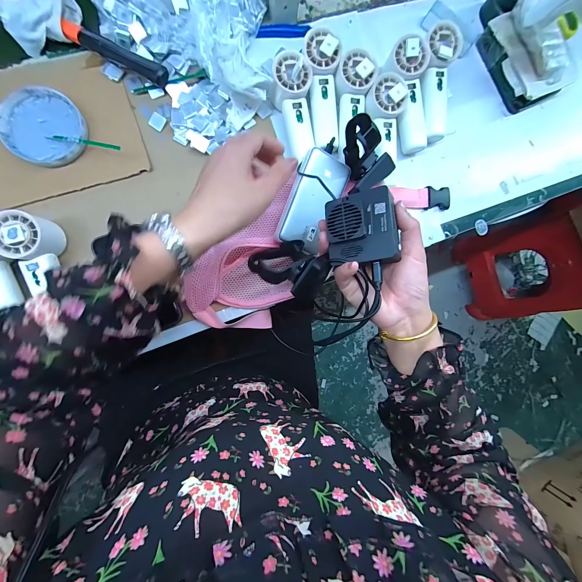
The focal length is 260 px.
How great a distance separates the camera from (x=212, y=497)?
18.1 centimetres

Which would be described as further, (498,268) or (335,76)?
(498,268)

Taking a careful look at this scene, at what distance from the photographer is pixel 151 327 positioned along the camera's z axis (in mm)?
237

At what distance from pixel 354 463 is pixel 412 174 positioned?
17.29 inches

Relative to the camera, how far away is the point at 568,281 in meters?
0.881

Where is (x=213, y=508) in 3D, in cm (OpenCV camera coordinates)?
(-5.2, 14.6, 17.7)

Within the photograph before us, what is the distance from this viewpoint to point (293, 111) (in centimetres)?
38.4

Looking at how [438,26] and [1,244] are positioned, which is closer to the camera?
[1,244]

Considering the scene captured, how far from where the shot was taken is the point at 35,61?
37.8 cm

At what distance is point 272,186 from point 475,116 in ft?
1.502

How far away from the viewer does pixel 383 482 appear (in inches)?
8.58

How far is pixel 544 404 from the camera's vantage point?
49.60 inches

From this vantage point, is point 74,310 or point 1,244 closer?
point 74,310

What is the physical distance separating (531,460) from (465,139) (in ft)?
4.734

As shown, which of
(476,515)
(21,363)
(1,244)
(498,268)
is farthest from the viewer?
(498,268)

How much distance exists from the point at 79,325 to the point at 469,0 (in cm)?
78.2

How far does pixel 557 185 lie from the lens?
48.4cm

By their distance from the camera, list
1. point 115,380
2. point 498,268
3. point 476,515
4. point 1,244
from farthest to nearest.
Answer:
point 498,268
point 115,380
point 1,244
point 476,515

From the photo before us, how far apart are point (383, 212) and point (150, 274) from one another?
0.230 metres

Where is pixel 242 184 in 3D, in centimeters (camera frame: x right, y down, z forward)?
(-4.3, -9.3, 23.2)

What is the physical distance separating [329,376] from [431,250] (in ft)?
2.411

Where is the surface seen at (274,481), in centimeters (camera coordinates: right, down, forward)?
(-1.3, 15.2, 21.0)

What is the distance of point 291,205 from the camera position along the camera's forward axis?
1.214ft
